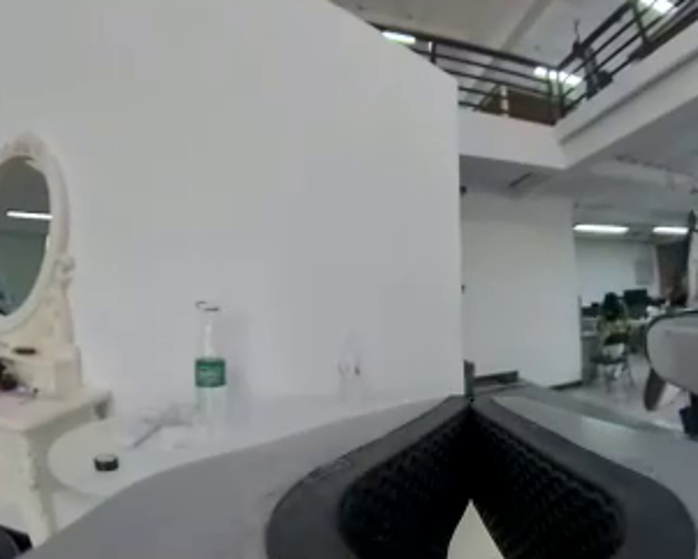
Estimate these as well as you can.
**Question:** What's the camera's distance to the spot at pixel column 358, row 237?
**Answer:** About 1.22 m

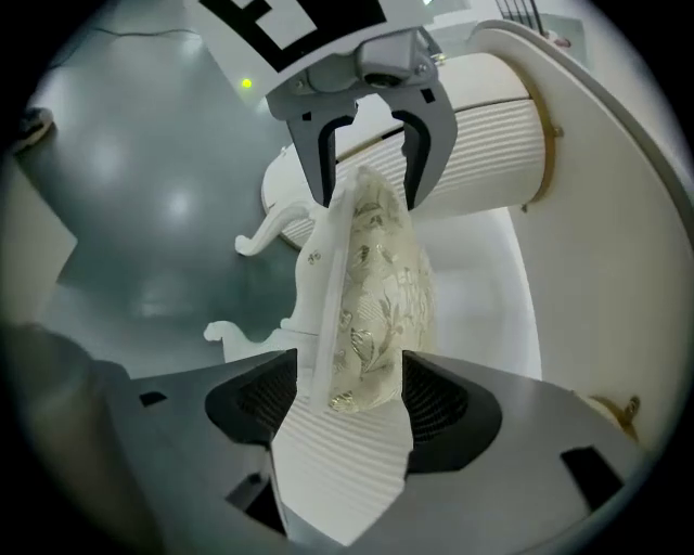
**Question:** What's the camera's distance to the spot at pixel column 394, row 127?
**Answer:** About 0.23 m

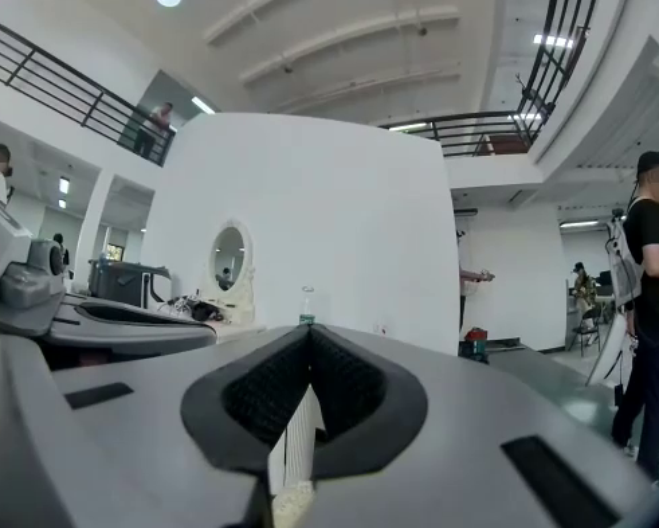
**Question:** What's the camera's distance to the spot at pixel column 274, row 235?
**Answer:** About 1.50 m

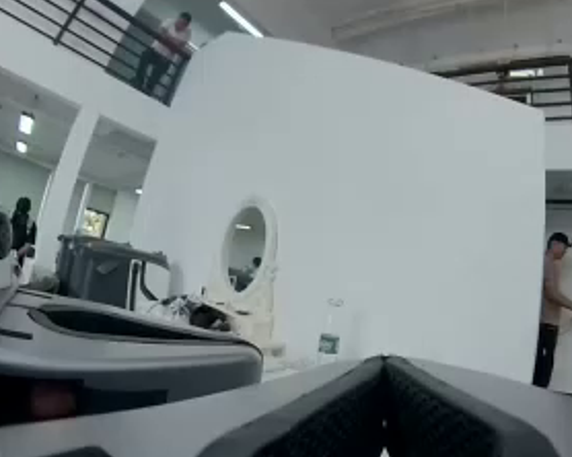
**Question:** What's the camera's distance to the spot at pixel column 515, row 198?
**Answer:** About 1.00 m

